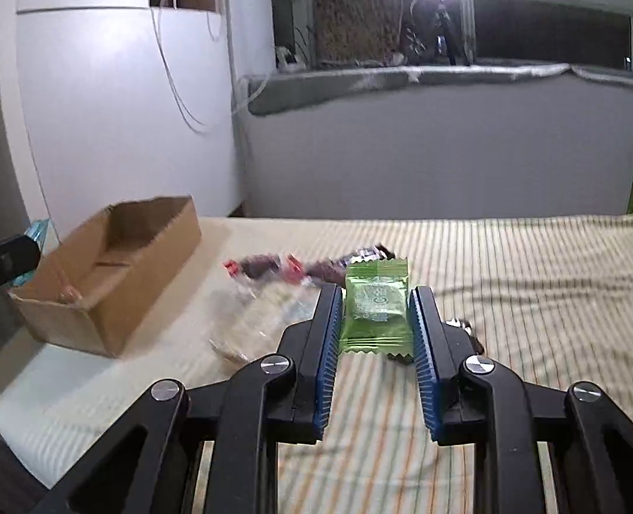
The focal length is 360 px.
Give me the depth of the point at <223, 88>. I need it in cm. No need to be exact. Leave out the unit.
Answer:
80
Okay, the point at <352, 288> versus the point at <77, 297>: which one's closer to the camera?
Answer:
point at <352, 288>
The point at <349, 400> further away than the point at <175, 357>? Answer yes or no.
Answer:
No.
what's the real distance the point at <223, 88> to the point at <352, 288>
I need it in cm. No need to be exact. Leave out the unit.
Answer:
83
